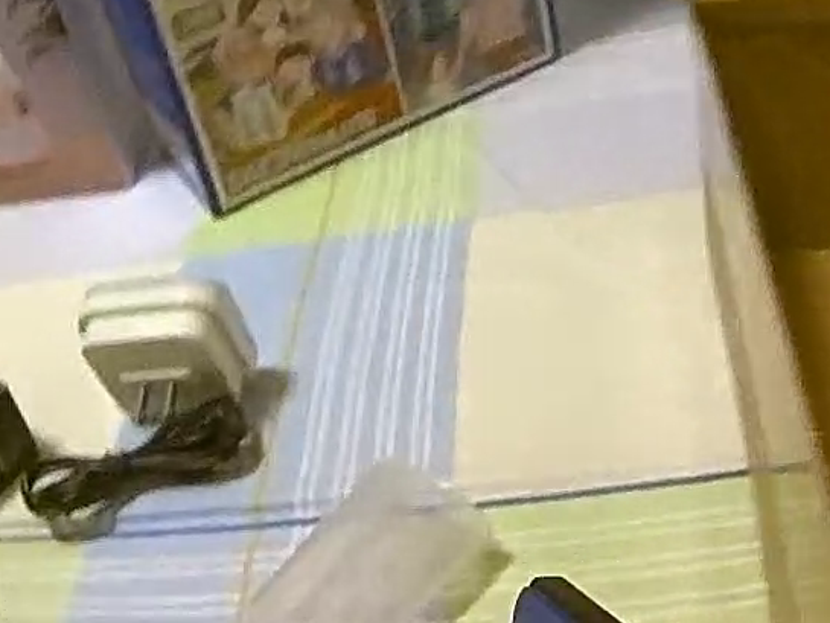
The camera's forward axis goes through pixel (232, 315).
Prompt: Give three numbers, x, y, z, in mm: the position of the white plug adapter relative to the camera, with axes x right, y forward, z up.
Response: (-29, 449, -5)

